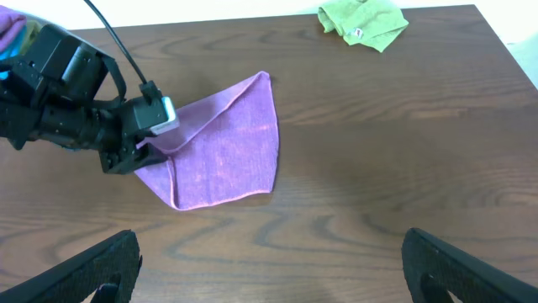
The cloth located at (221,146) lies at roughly 508 mm from the camera.
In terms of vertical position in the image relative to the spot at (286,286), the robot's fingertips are further up.
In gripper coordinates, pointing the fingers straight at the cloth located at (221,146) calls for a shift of 86 mm left and 134 mm down.
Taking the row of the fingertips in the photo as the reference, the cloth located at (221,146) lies above it.
